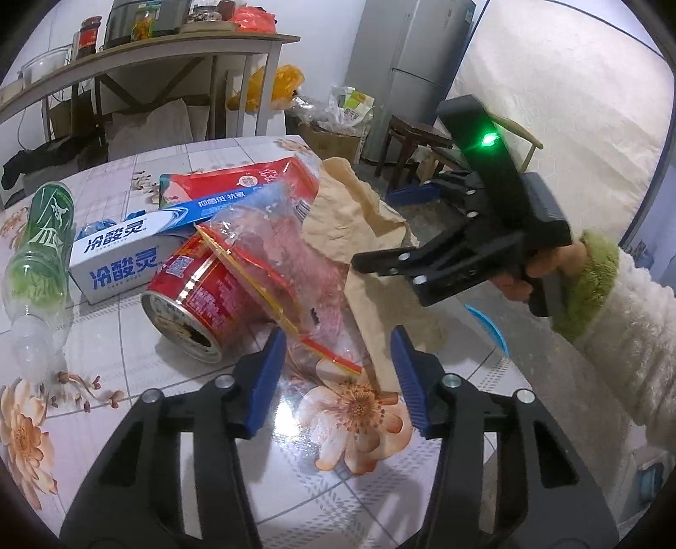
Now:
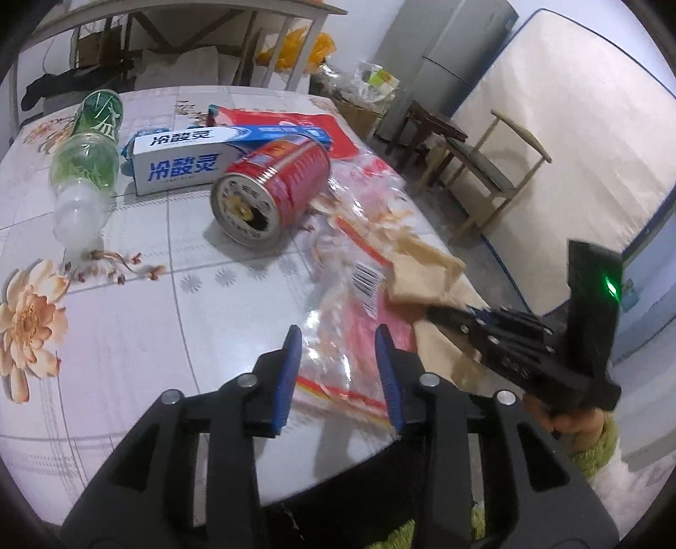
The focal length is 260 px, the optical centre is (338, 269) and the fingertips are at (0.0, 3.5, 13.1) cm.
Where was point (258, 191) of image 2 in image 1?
[181, 312]
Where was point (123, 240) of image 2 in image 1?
[82, 361]
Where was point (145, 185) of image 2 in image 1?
[93, 294]
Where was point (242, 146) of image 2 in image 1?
[180, 232]
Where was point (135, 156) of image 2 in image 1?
[71, 269]
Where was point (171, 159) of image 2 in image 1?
[109, 264]
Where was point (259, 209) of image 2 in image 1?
[193, 327]
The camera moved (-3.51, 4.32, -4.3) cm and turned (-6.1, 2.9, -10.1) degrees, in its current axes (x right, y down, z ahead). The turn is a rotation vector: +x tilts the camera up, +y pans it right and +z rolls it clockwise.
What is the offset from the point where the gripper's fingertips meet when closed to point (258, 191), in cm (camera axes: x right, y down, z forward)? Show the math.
In image 1: (181, 312)
Lens distortion: too large to triangulate
Depth by eye ~ 15.0 cm
Right of the camera ~ -4.9 cm
Down from the camera ~ -4.8 cm
From the fingertips = (right, down, depth) - fingertips = (-4.9, -4.8, 15.0) - (0.0, 3.5, 13.1) = (-4.9, -8.3, 1.9) cm
Is that point where the fingertips would close? no
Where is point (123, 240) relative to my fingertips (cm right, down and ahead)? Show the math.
In image 1: (82, 361)
Lens distortion: too large to triangulate
Depth by eye ~ 14.7 cm
Right of the camera ~ -16.5 cm
Down from the camera ~ -2.2 cm
From the fingertips = (right, down, depth) - fingertips = (-16.5, -2.2, 14.7) - (0.0, 3.5, 13.1) = (-16.5, -5.7, 1.6) cm
Is that point where the fingertips would close? no
